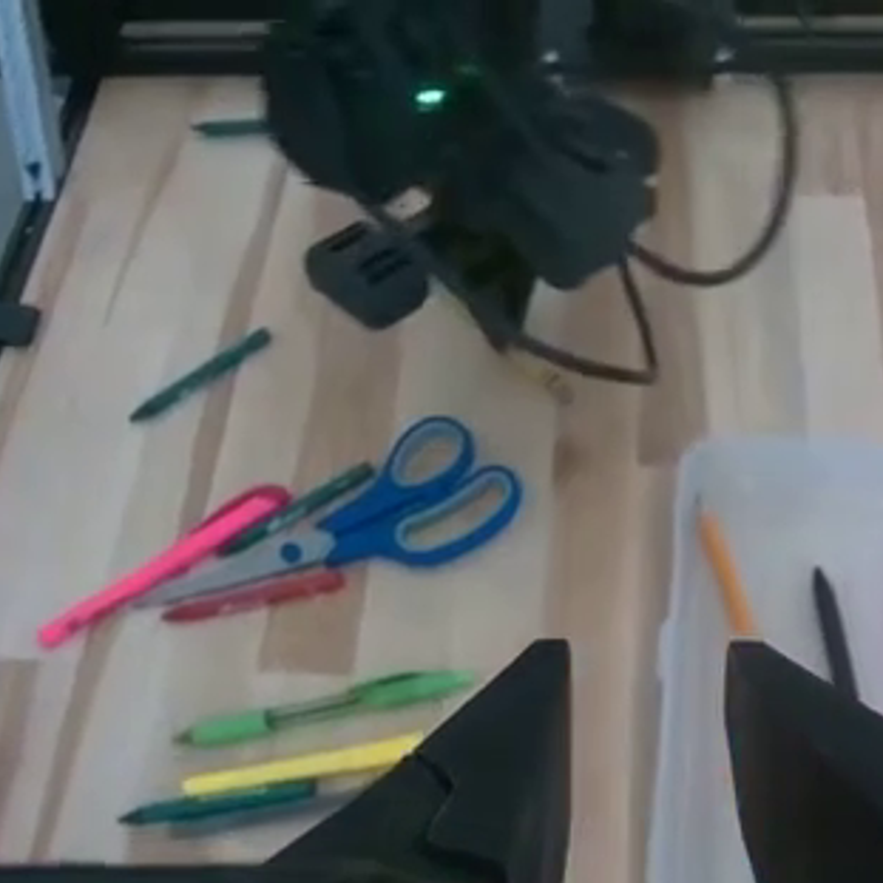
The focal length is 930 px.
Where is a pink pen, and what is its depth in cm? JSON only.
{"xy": [265, 498], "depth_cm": 46.3}
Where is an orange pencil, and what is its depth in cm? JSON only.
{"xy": [714, 540], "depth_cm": 44.6}
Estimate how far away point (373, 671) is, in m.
0.43
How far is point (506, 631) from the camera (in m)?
0.44
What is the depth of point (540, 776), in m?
0.07
